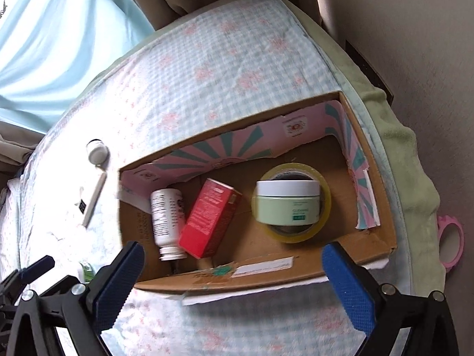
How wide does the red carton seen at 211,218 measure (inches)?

2.2 inches

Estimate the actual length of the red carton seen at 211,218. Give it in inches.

4.2 inches

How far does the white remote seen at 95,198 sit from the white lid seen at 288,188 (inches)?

18.0 inches

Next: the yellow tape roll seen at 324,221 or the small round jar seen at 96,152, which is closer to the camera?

the yellow tape roll

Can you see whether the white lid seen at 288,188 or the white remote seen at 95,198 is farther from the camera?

the white remote

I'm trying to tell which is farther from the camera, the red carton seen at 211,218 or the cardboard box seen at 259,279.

the red carton

